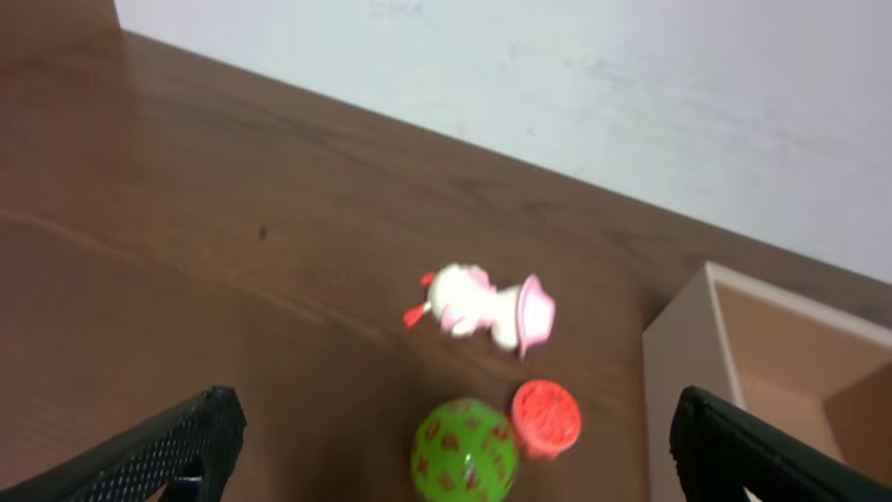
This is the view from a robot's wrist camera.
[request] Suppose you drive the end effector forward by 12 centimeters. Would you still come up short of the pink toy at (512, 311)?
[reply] Yes.
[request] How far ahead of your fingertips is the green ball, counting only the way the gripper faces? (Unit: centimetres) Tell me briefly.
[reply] 10.4 centimeters or so.
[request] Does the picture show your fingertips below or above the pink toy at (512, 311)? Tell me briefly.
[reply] In the picture, the fingertips are below the pink toy at (512, 311).
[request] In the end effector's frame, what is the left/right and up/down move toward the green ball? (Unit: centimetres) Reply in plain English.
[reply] 1.0 centimeters right and 14.4 centimeters down in the gripper's own frame.
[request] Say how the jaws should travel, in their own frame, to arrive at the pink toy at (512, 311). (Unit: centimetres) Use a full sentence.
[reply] The gripper should go 5.1 centimeters right, 13.1 centimeters down and 23.4 centimeters forward.
